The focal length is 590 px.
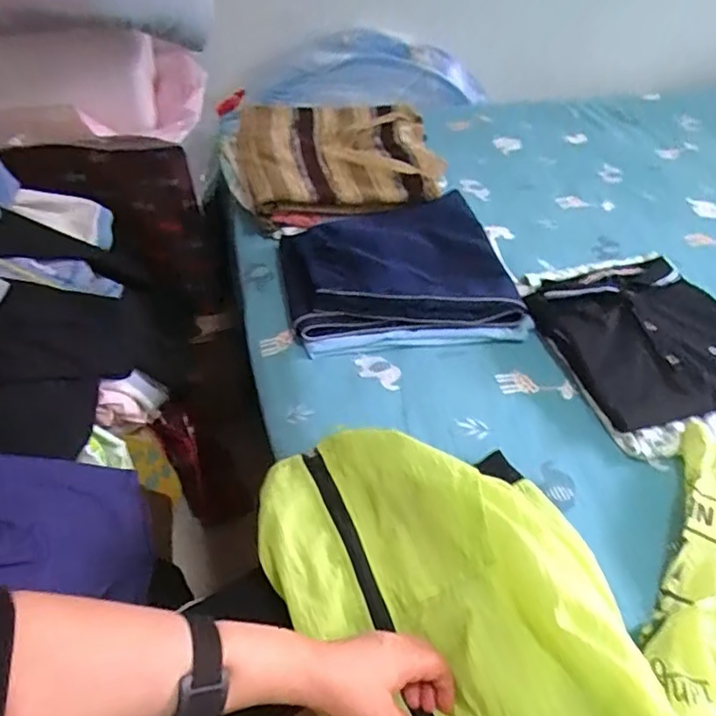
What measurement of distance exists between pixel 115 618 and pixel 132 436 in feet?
1.41

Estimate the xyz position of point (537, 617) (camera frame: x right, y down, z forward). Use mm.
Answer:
(142, 206, 468)

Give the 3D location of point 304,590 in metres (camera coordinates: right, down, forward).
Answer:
(-0.047, 0.203, 0.513)

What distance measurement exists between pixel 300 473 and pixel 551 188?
2.278ft

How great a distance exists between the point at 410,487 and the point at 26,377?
16.31 inches

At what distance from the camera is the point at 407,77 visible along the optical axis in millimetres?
1126

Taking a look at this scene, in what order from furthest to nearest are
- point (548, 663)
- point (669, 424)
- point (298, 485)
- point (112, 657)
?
point (669, 424) > point (298, 485) > point (548, 663) > point (112, 657)

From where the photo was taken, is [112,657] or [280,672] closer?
[112,657]

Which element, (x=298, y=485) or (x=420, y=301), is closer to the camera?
(x=298, y=485)

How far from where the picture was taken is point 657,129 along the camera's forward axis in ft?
3.90

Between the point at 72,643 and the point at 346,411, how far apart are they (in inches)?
15.77

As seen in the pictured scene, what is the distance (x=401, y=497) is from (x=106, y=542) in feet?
0.99

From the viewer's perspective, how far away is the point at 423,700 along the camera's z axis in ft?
1.56

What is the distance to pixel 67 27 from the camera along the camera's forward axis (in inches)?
24.96

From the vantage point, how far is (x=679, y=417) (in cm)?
67.6

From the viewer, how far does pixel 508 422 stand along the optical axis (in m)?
0.70

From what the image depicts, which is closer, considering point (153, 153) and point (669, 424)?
point (669, 424)

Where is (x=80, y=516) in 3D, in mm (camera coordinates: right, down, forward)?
(-282, 162, 599)

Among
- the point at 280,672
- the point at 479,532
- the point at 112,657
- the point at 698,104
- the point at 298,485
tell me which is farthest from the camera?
the point at 698,104

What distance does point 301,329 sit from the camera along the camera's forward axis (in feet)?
2.44

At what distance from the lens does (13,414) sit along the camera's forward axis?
610mm

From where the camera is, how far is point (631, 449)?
0.65 metres

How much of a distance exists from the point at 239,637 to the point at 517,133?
990mm
